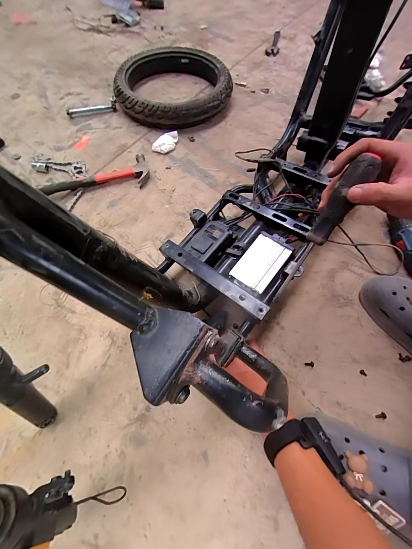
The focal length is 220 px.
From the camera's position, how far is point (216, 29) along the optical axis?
1066mm

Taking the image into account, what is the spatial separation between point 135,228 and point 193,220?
0.170m

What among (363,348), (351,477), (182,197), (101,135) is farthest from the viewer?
(101,135)

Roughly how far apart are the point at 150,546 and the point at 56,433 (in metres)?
0.222

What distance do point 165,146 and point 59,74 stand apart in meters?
0.564

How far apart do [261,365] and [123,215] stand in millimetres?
481

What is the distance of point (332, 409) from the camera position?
0.398 metres

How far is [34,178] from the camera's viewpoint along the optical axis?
595mm

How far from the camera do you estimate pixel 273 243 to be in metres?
0.405

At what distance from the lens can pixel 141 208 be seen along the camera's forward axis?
567mm

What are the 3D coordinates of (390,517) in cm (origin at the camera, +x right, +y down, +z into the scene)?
(24.1, 32.0, 29.3)

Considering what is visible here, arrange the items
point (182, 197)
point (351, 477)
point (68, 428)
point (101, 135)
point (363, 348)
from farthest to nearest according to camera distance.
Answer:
1. point (101, 135)
2. point (182, 197)
3. point (363, 348)
4. point (68, 428)
5. point (351, 477)

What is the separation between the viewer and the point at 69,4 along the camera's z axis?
97.7 cm

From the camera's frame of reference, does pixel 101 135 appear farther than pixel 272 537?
Yes

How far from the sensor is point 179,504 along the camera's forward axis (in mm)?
348

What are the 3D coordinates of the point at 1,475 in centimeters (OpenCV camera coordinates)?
(-32.2, 31.8, 34.5)

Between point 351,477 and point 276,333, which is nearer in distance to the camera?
point 351,477

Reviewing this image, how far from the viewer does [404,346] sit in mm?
441

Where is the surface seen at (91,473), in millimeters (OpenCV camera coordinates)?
(-183, 319, 353)

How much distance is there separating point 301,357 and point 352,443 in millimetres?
140

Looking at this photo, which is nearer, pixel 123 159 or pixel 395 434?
pixel 395 434

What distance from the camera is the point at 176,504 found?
34.8 cm

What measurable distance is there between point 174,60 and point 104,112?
33.1 centimetres
